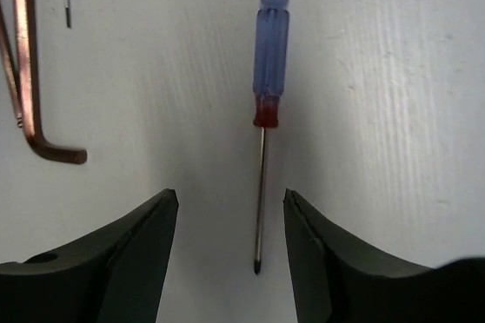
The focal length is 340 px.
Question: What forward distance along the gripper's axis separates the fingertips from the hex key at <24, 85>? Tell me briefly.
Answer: Around 105 millimetres to go.

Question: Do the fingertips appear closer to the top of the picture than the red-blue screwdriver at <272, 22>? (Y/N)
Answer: N.

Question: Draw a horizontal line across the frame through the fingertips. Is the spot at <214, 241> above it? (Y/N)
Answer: N.

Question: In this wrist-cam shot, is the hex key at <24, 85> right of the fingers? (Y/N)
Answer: N

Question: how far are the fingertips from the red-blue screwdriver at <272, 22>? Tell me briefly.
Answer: Roughly 100 millimetres.

